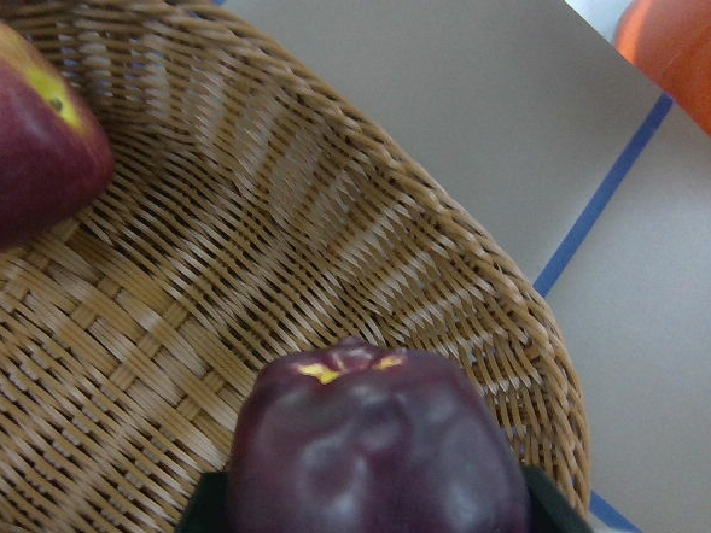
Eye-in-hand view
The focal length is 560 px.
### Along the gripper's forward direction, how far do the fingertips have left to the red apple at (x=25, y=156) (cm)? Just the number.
3

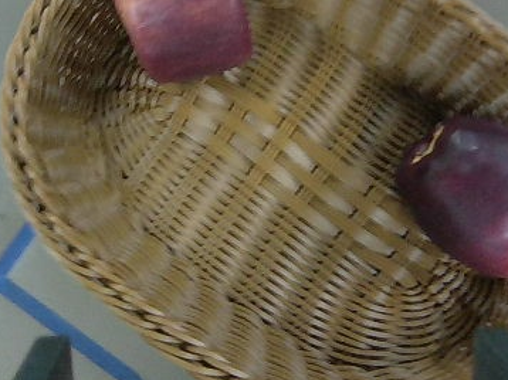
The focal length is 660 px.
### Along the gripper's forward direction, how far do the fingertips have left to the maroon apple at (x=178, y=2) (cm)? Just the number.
19

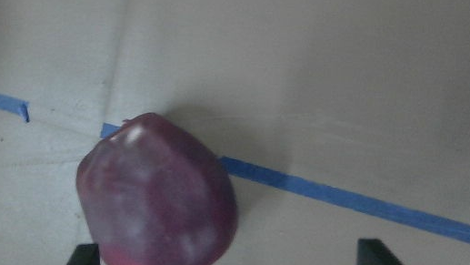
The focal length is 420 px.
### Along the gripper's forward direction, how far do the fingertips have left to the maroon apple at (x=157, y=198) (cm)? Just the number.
5

